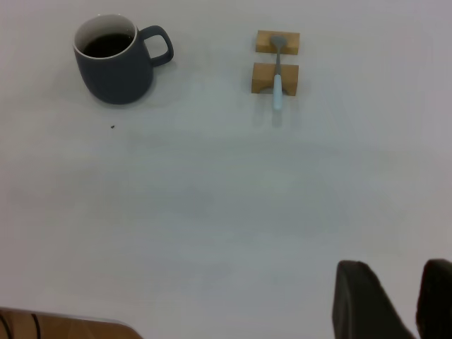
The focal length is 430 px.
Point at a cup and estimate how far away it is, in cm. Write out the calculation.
Pixel: (118, 79)
Edges: (89, 89), (137, 28)
Span in pixels = sqrt((137 - 89)^2 + (89 - 28)^2) = 78 px
Real span ≈ 10.5 cm
Distance = focal length * real span / span in pixels = 430 * 10.5 / 78 = 57.9 cm
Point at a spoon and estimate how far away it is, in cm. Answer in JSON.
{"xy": [278, 40], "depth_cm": 61.6}
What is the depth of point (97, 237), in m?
0.494
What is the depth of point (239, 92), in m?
0.591
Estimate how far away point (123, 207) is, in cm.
51.2
